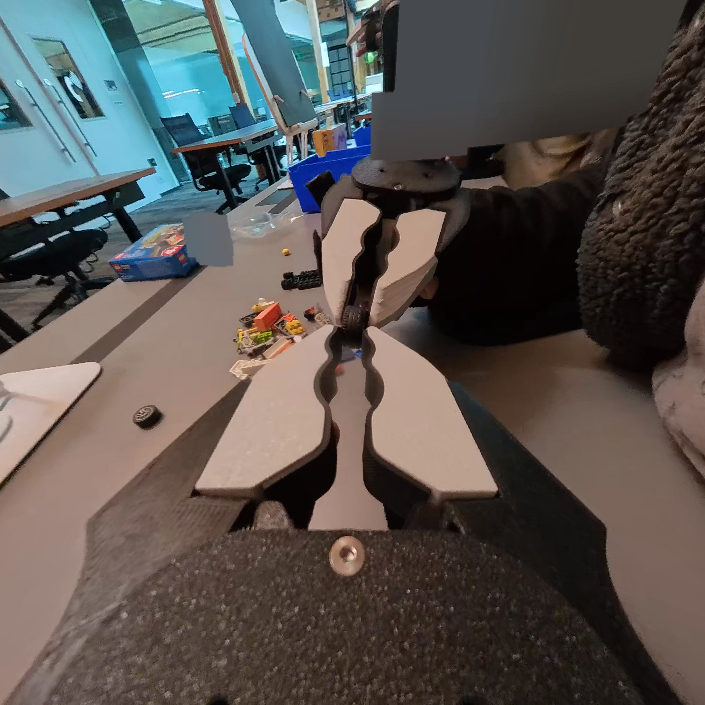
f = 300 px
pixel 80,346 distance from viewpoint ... 15.9 in
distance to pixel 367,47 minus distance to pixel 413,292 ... 1.6 in
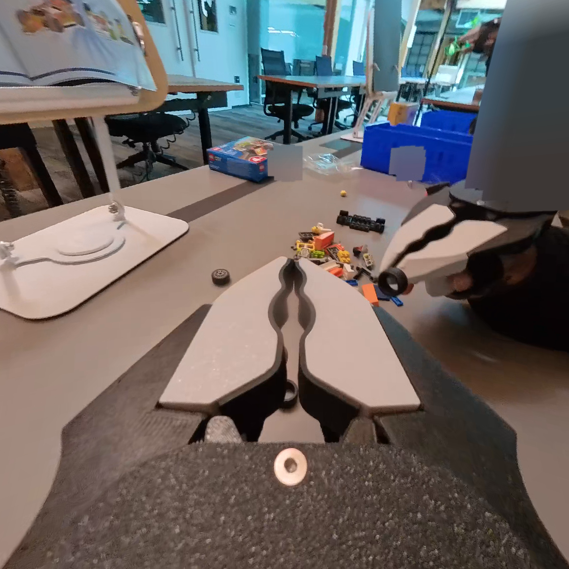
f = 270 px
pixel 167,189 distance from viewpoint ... 20.8 in
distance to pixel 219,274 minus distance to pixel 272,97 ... -114.3 in
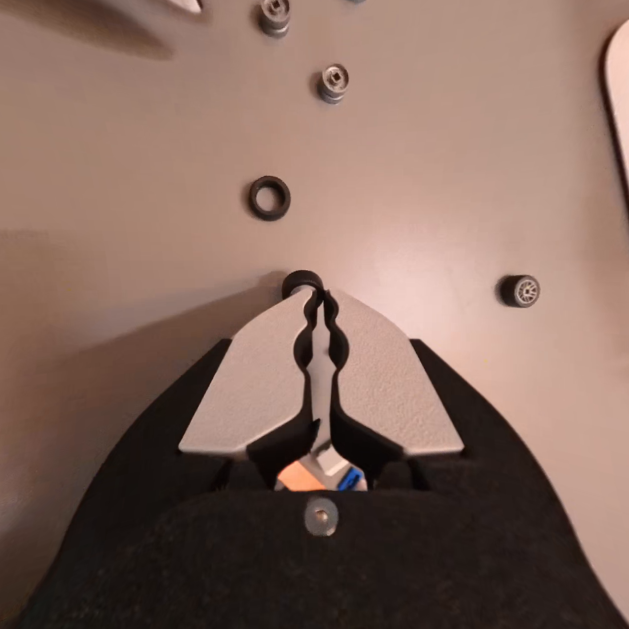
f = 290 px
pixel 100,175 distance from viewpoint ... 5.5 in
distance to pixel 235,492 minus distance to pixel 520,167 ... -5.0 in
